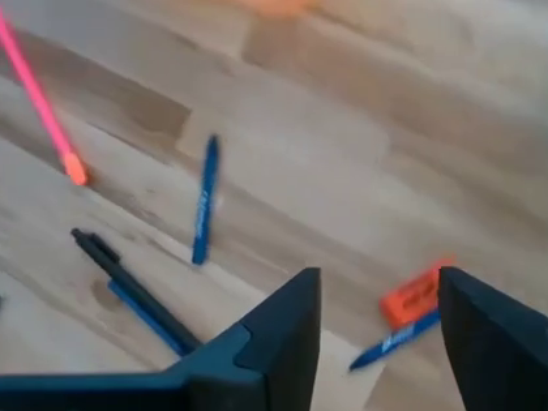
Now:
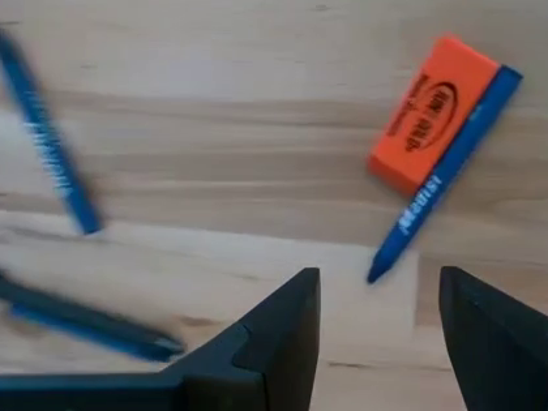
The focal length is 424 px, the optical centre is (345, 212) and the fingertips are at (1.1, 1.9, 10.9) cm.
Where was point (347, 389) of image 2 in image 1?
out of view
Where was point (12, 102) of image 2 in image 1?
[197, 173]
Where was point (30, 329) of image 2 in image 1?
[110, 301]
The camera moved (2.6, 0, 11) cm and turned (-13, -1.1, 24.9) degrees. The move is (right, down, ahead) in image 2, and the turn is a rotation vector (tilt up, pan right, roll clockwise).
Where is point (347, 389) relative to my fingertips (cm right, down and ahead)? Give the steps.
Match in image 1: out of view, so can't triangulate
Estimated depth ≈ 18.4 cm
Right of the camera = (x - centre x) * depth / focal length = (347 - 345) * 18.4 / 424 = 0.1 cm
Down from the camera = (y - centre y) * depth / focal length = (389 - 212) * 18.4 / 424 = 7.7 cm
From the fingertips = (right, down, depth) - fingertips = (0.1, 7.7, 18.4) - (1.1, 1.9, 10.9) = (-1.0, 5.8, 7.5) cm
Would closing now pinch that exact spot? no
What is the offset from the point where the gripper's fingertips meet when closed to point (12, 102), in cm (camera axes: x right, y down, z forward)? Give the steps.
Match in image 1: (197, 173)
Lens distortion: small
With the camera's turn undone = (197, 173) rotated by (13, 1.1, -24.9) degrees = (178, 143)
Shift in x = 178 - 12 = 166 px
Pixels from centre = 178 - 345 = -167 px
Depth = (focal length * move right - pixels from centre * move ahead) / shift = (424 * 2.6 - (-167) * 11) / 166 = (1102.4 - (-1837)) / 166 = 2939.4 / 166 = 17.7 cm
Right of the camera ≈ -14.1 cm
Down from the camera ≈ -4.7 cm
From the fingertips = (right, down, depth) - fingertips = (-14.1, -4.7, 17.7) - (1.1, 1.9, 10.9) = (-15.2, -6.6, 6.8) cm
Would closing now pinch that exact spot? no
